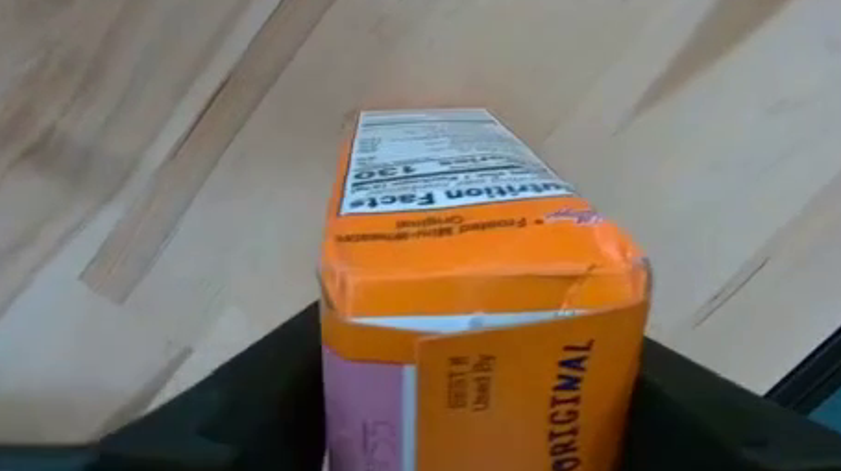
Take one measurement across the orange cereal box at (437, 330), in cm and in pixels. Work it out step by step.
Physical span ≈ 4.1 cm
Opposite edges: (322, 330), (644, 330)
Span in pixels = 644 - 322 = 322 px
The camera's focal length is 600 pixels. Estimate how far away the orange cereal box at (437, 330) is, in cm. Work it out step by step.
Depth = focal length · physical span / span in pixels = 600 · 4.1 / 322 = 7.6 cm
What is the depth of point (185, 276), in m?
0.201
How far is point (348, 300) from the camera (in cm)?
7.1
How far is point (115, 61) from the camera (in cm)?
17.5
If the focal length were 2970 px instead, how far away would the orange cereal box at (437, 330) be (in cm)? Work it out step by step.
Depth = focal length · physical span / span in pixels = 2970 · 4.1 / 322 = 37.8 cm
